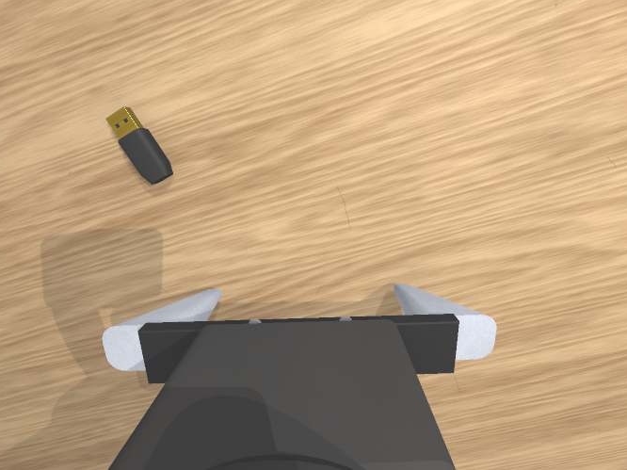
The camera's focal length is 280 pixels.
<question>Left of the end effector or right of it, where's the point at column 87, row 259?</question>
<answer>left</answer>
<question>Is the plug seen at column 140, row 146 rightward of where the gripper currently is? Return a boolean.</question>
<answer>False</answer>
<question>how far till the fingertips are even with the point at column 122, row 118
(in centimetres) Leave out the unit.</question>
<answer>0.6</answer>
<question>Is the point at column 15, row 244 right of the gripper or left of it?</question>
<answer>left</answer>
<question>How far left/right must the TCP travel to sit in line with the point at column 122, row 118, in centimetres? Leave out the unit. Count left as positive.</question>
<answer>8.9</answer>
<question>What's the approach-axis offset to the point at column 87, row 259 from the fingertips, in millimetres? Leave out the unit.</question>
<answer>16</answer>
